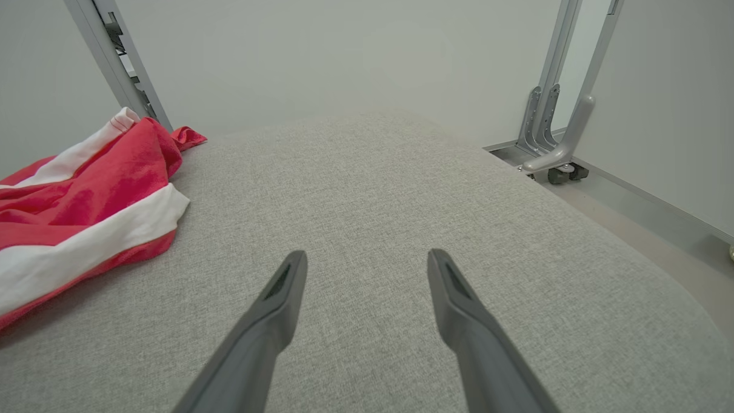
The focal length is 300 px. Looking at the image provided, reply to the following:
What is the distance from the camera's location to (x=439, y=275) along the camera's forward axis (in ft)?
0.300

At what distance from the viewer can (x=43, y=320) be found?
161 mm

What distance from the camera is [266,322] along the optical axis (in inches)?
2.89

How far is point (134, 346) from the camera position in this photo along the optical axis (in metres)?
0.150

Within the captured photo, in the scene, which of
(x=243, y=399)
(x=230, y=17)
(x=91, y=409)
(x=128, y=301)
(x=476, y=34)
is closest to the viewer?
(x=243, y=399)

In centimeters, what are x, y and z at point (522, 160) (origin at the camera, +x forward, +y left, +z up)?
(97.1, -49.5, 14.6)

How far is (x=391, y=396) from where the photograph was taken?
0.137 meters

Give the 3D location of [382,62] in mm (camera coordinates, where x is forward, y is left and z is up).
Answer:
(719, -36, 331)

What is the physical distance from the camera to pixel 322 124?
1.345 ft

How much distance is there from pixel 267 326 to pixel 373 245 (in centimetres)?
14.1

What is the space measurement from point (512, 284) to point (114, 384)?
0.734ft

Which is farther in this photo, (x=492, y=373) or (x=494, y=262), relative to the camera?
(x=494, y=262)

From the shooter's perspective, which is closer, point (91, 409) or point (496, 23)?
point (91, 409)

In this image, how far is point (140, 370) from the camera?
14.0cm

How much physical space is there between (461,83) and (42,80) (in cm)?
88.0

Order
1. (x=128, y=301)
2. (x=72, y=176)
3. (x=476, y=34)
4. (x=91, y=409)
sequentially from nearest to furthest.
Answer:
1. (x=91, y=409)
2. (x=128, y=301)
3. (x=72, y=176)
4. (x=476, y=34)

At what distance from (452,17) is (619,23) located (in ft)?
1.175

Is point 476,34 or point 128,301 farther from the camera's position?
point 476,34

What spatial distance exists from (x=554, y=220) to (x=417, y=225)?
10.5 cm

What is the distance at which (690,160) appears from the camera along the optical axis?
0.596m

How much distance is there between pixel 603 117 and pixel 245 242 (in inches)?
34.99

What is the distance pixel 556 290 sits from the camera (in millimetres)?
177

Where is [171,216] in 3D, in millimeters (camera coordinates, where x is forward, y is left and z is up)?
(215, 142, -7)
